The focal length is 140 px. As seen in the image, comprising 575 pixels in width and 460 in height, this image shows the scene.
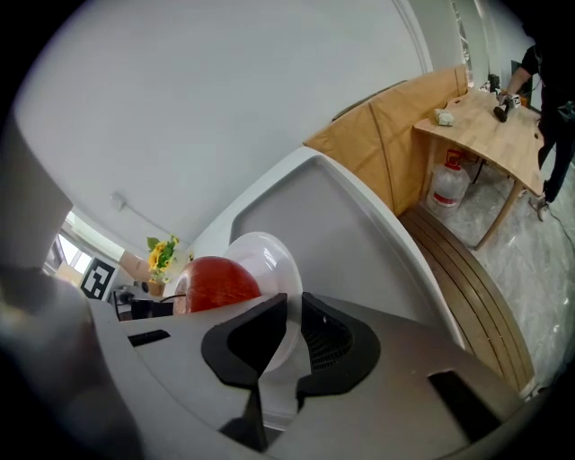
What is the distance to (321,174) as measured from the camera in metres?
0.24

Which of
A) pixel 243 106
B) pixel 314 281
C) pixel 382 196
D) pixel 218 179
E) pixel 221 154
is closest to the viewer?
pixel 314 281

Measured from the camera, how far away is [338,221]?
17.5 cm

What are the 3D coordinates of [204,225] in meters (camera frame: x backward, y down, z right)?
(-0.693, -0.013, -0.497)

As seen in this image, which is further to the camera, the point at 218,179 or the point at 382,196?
the point at 382,196

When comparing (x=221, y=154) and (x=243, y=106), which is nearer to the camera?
(x=243, y=106)

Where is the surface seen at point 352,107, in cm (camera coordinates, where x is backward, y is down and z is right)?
(-47.4, -56.4, 28.3)

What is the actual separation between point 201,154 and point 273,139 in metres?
0.31

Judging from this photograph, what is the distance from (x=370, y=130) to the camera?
0.52 metres

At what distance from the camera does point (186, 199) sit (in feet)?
1.86

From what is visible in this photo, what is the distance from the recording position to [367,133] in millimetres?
521

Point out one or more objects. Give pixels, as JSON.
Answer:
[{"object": "plate", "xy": [269, 255]}, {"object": "apple", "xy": [213, 280]}]

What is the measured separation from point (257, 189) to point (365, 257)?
39.6cm

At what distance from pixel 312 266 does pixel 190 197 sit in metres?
0.69

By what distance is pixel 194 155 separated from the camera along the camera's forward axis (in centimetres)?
46.1

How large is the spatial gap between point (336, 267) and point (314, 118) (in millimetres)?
633

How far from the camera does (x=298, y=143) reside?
1.801ft

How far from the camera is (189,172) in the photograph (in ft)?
1.62
